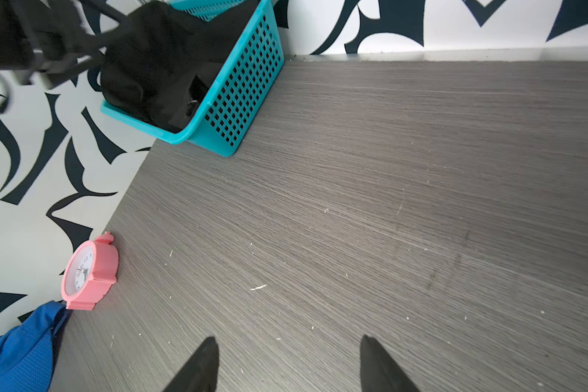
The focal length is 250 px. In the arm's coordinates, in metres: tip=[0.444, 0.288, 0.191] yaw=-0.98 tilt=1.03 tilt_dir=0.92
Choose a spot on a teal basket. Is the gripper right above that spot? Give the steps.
Teal basket: pixel (244, 85)
Where the gripper would land: (376, 345)
Offset right in the picture ≈ -0.126 m
Offset up in the picture ≈ 0.325 m
Picture right, in the arm's axes = (cos(yaw), sin(yaw)) = (cos(-0.98), sin(-0.98)) = (0.557, -0.830)
Picture up, in the arm's axes = (-sin(yaw), cos(yaw)) = (0.830, 0.557)
Move = offset right × picture right + offset up × picture up = -0.126 × (0.557, -0.830) + 0.325 × (0.830, 0.557) = (0.200, 0.286) m
Goal = tip + move = (0.444, 0.288) + (0.200, 0.286) = (0.644, 0.574) m
Distance to move = √(0.200² + 0.286²) = 0.349 m
Lined up (within 0.02 m)? 0.349 ≥ 0.02, so no
